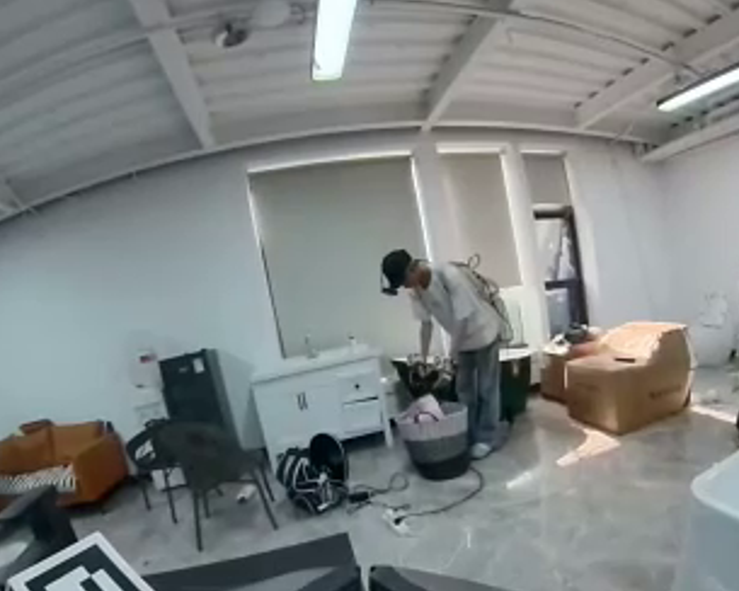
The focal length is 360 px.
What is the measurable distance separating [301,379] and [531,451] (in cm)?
168.5

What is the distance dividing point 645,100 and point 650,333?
2.502m

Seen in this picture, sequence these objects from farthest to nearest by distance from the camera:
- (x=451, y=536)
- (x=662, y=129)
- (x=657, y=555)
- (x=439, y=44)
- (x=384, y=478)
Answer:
(x=662, y=129), (x=439, y=44), (x=384, y=478), (x=451, y=536), (x=657, y=555)

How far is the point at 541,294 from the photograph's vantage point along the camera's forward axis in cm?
353.0

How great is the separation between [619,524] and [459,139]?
3452 mm

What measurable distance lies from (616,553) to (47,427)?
13.207ft

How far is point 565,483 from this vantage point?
5.384 ft

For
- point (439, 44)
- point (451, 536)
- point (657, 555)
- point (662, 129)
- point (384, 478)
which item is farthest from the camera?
point (662, 129)

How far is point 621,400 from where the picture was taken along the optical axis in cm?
207.8

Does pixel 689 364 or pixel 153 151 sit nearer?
pixel 689 364

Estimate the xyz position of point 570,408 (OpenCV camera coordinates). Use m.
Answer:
(1.586, 0.824, 2.540)

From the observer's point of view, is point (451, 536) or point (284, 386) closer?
point (451, 536)

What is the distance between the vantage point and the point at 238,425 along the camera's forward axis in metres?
2.880

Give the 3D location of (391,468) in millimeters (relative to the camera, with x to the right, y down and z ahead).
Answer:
(146, 1142, 2230)

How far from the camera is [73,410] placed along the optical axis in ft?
8.453

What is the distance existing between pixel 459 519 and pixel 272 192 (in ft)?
9.547

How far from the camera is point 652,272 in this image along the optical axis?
3.818m

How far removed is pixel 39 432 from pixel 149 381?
1179 mm

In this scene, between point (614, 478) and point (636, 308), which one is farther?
point (636, 308)

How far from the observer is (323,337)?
3.175 m

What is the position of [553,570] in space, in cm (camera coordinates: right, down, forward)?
(72.0, 101.4, 104.3)

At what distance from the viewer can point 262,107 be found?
2.844 metres

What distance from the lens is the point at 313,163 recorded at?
3304 millimetres
